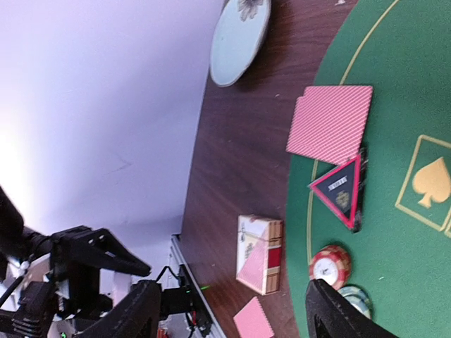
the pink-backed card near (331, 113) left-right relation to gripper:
right
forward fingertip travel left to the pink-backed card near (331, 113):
146 millimeters
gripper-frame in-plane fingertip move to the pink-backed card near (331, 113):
right: 93 millimeters; up: 51 millimeters
